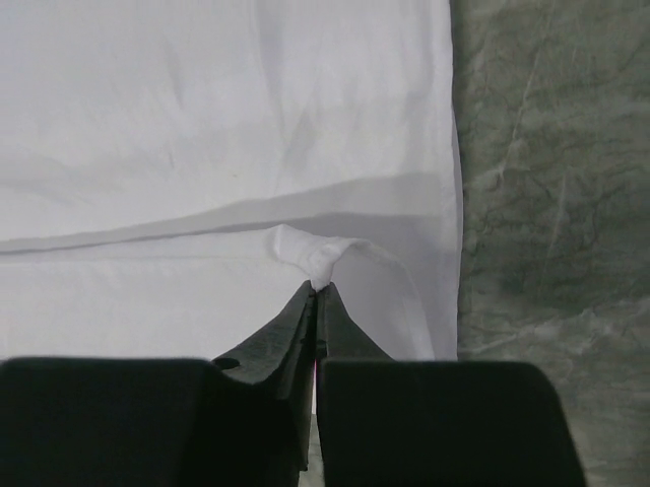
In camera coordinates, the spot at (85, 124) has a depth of 0.20 meters.
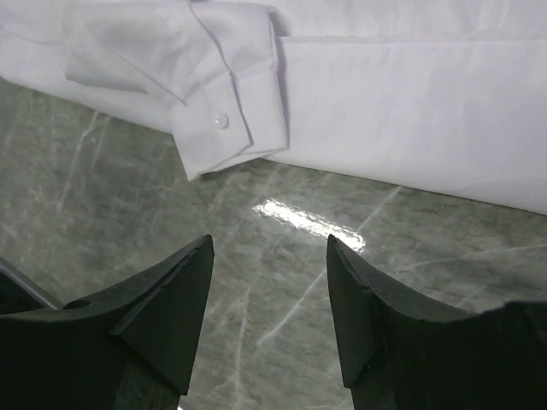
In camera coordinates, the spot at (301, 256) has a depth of 0.25 meters.
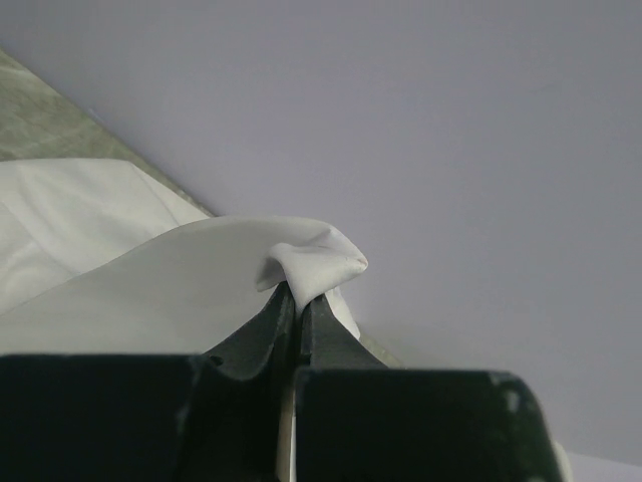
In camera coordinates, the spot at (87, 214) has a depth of 0.33 meters.
